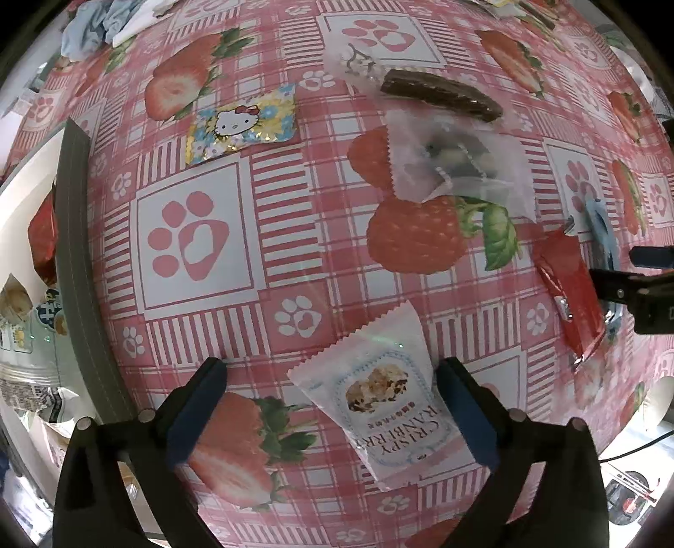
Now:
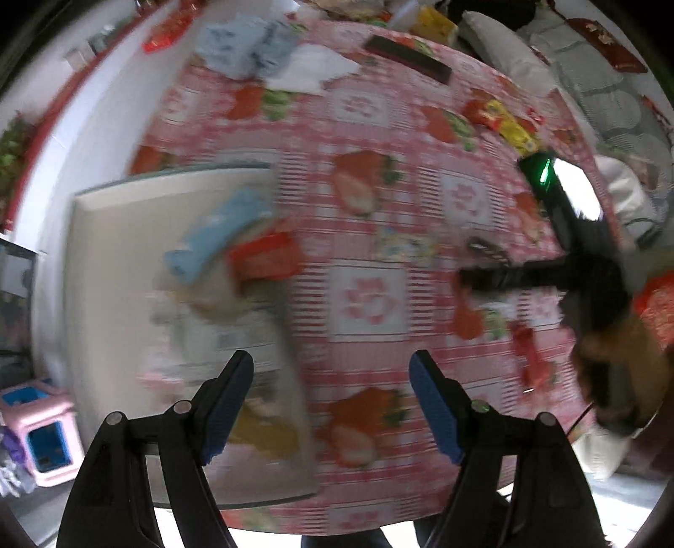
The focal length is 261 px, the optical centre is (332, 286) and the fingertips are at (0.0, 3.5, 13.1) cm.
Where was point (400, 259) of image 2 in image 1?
[229, 145]
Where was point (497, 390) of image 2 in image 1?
[518, 371]
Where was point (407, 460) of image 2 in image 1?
[334, 506]
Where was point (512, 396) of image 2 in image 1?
[545, 378]
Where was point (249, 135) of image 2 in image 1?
[87, 100]
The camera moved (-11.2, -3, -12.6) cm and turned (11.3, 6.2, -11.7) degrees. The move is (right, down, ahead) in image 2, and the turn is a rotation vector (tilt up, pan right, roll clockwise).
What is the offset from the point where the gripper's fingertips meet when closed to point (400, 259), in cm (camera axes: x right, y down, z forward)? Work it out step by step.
Same point in image 1: (229, 145)
Lens distortion: large, but it mostly cancels out here
Corrected for the turn = (229, 145) rotated by (-11.3, -6.2, 11.7) degrees = (231, 182)
Shift in x = 231 − 400 = -169 px
Pixels from centre = 231 − 332 = -101 px
Depth = (focal length × move right − pixels from centre × move ahead) ÷ shift = (261 × (-11.2) − (-101) × (-12.6)) ÷ (-169) = (-2923.2 − 1272.6) ÷ (-169) = -4195.8 ÷ (-169) = 24.8 cm
Right of the camera ≈ 6.7 cm
Down from the camera ≈ -2.7 cm
Offset = (right, down, depth) − fingertips = (6.7, -2.7, 24.8) − (0.0, 3.5, 13.1) = (6.7, -6.2, 11.7) cm
Would closing now pinch that exact spot? no
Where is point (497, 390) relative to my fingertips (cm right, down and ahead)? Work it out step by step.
Same point in image 1: (518, 371)
Lens distortion: too large to triangulate
Depth by eye ≈ 23.1 cm
Right of the camera ≈ 18.5 cm
Down from the camera ≈ 11.6 cm
Offset = (right, down, depth) − fingertips = (18.5, 11.6, 23.1) − (0.0, 3.5, 13.1) = (18.5, 8.1, 10.0) cm
Would closing now pinch that exact spot? no
